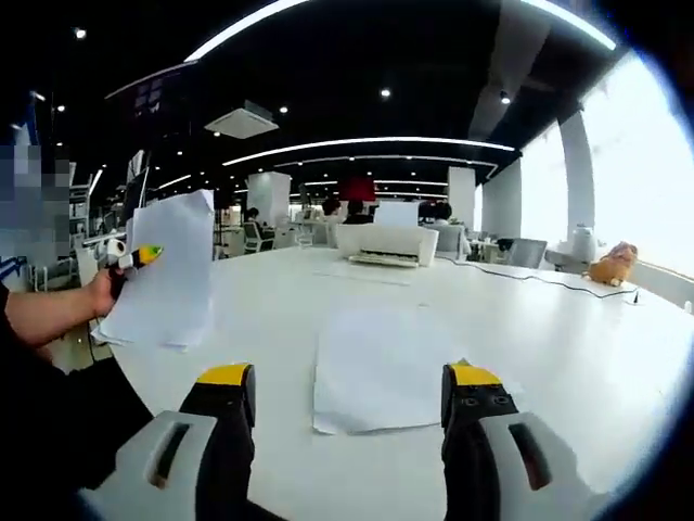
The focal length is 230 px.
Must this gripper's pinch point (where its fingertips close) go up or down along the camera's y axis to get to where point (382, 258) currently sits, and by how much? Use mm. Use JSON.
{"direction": "up", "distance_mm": 75}

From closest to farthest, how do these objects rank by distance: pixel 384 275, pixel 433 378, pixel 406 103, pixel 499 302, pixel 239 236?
pixel 433 378 → pixel 499 302 → pixel 384 275 → pixel 406 103 → pixel 239 236

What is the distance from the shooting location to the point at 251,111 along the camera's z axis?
2.470 m

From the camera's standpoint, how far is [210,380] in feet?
0.262

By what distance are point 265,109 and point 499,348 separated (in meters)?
3.795

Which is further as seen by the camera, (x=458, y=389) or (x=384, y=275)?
(x=384, y=275)

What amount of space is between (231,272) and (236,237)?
3997 millimetres

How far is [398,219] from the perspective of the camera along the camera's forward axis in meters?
1.104

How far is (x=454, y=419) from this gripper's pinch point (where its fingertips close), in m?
0.072

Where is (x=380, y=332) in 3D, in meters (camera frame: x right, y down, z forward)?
(0.047, 0.100, 0.319)

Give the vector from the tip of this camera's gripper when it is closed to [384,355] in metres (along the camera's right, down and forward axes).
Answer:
(0.033, 0.055, 0.131)

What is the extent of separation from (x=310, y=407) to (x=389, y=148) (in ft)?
17.244

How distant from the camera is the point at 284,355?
0.814 feet

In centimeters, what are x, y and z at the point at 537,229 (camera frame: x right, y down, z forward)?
(307.4, -55.7, 272.3)

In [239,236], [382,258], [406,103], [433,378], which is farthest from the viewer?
[239,236]

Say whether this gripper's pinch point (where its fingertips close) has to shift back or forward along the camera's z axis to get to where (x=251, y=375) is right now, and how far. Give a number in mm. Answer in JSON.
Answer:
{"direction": "back", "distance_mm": 33}

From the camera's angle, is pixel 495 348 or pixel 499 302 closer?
pixel 495 348

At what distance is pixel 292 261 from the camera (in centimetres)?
88.3

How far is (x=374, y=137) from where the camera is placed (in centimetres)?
382.1

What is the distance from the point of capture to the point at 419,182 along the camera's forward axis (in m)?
5.484

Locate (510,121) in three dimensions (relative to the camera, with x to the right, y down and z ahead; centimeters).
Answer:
(258.2, -226.7, 238.9)

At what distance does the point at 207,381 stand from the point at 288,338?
220 mm

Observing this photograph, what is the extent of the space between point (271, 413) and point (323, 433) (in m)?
0.049

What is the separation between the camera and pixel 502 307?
40.7 centimetres

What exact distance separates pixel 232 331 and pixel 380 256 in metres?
0.697

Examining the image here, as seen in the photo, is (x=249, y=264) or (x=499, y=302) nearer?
(x=499, y=302)

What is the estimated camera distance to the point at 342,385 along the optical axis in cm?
20.1
